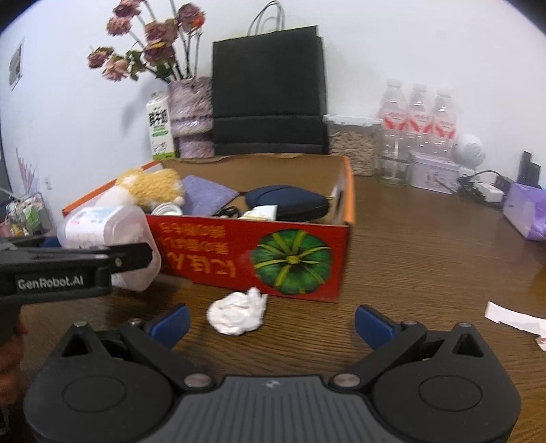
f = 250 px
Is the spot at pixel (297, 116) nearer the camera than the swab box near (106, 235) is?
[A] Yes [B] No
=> [B]
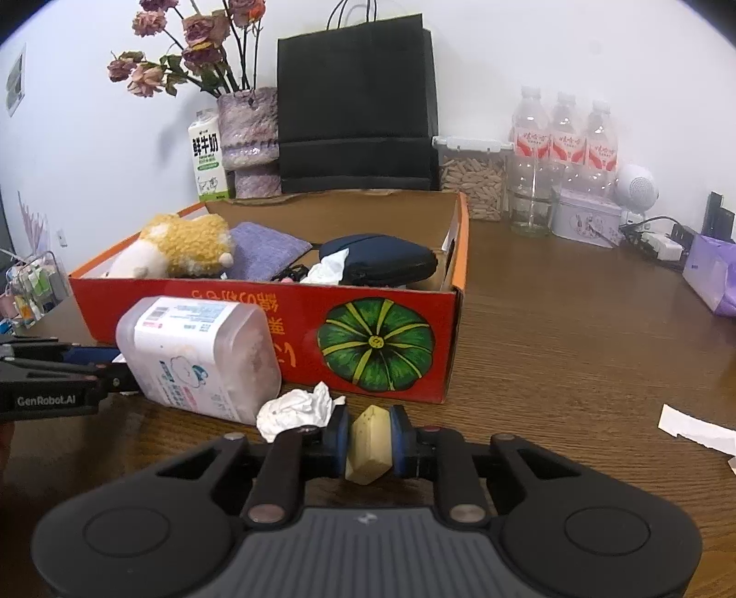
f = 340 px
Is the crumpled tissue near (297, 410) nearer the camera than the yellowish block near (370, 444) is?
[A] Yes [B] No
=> [B]
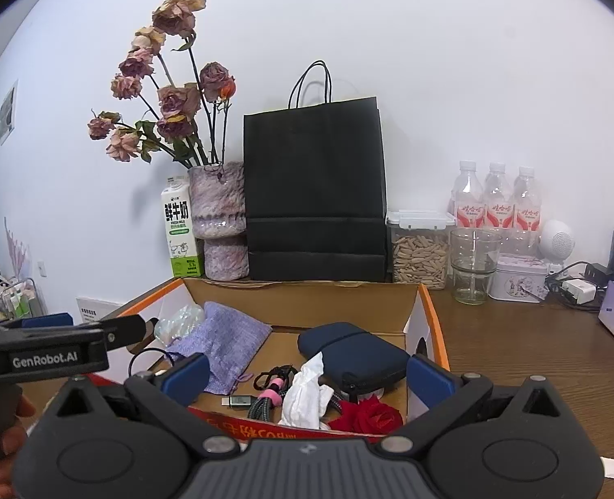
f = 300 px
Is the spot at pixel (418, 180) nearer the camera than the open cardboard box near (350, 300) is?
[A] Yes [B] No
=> [B]
